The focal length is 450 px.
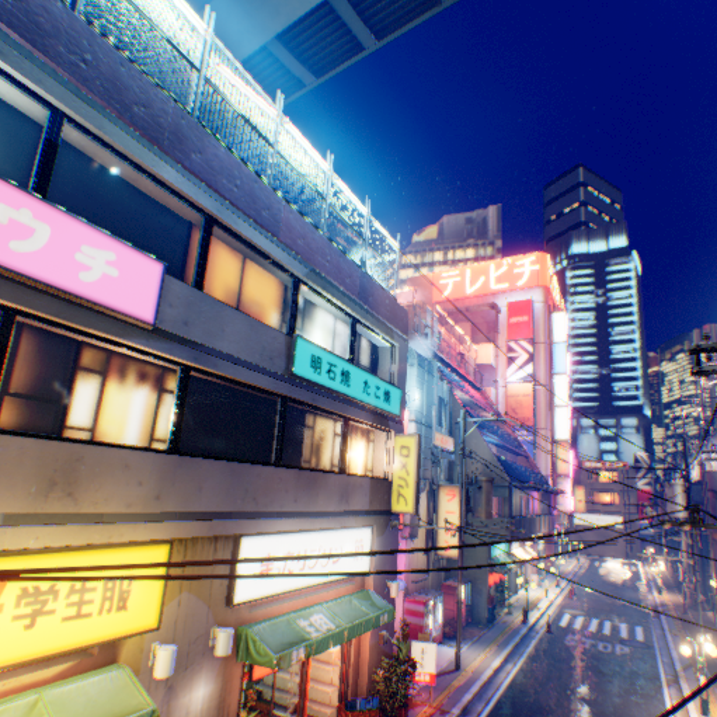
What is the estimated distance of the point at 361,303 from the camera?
13702 millimetres

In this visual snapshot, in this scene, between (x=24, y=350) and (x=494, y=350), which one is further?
(x=494, y=350)

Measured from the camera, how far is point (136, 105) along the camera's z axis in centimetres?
777

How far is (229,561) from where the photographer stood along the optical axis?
3.32 metres

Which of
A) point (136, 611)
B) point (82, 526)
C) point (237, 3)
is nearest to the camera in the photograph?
point (82, 526)

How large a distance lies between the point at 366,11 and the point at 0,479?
2068cm

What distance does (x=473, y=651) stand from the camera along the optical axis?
705 inches

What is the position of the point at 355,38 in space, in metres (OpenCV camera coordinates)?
(-0.06, -13.35, 20.09)

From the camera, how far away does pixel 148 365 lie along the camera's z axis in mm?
8104

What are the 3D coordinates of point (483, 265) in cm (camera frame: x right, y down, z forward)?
(1446, -1038, 5210)

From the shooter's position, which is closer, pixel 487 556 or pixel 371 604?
pixel 371 604

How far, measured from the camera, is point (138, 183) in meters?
8.31

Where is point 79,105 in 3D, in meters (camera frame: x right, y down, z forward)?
(-4.03, -3.62, 6.99)

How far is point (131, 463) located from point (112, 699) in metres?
3.24

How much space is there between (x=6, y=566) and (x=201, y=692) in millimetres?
4439

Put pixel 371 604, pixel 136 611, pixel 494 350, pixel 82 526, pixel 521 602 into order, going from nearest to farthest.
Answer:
pixel 82 526 < pixel 136 611 < pixel 371 604 < pixel 521 602 < pixel 494 350

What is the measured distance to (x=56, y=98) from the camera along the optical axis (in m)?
6.72

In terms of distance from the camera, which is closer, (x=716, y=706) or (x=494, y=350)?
(x=716, y=706)

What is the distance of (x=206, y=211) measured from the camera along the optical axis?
8.95 metres

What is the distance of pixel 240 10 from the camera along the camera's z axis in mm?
17522

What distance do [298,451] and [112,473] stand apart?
17.2 ft

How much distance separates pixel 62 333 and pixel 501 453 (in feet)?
111

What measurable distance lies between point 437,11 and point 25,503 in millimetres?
20984
